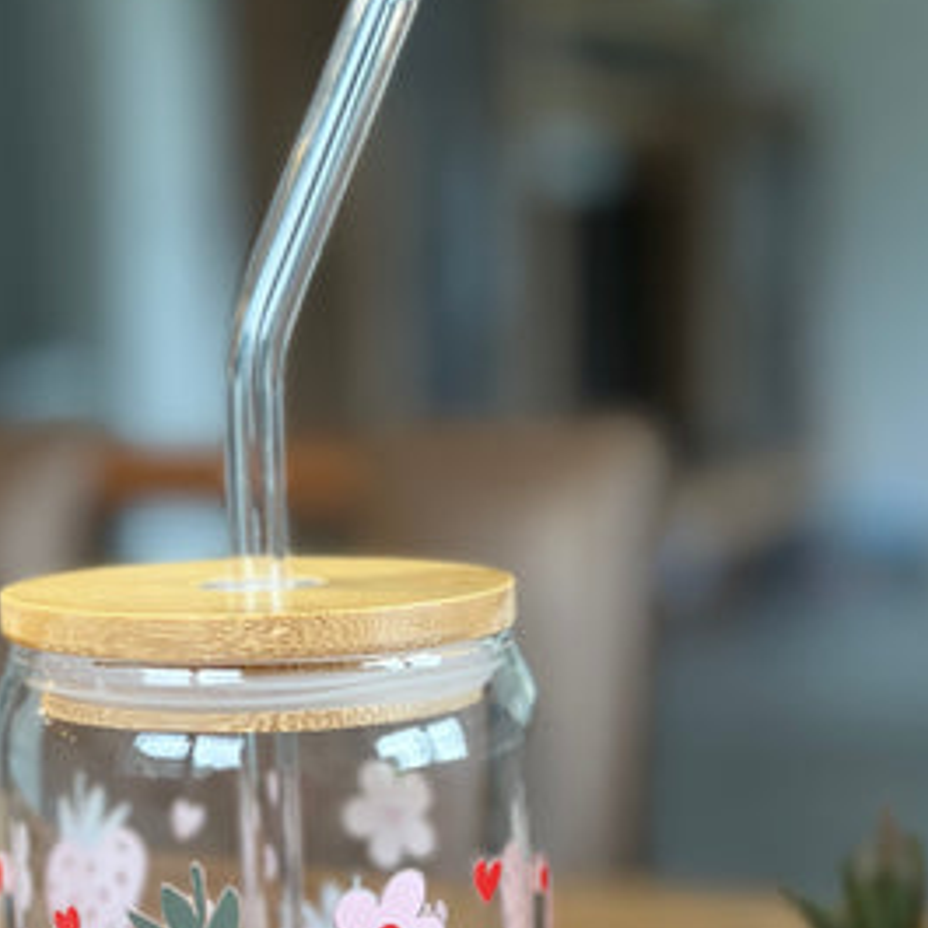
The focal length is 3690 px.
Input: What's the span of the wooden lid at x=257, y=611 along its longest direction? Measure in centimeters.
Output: It's 6.3 centimetres long.
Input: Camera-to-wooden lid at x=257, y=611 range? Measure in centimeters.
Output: About 45.0 centimetres from the camera.
